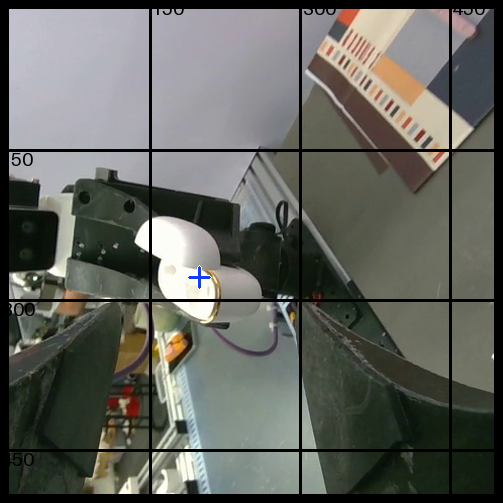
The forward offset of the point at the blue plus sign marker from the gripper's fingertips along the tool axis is 0.6 inches.
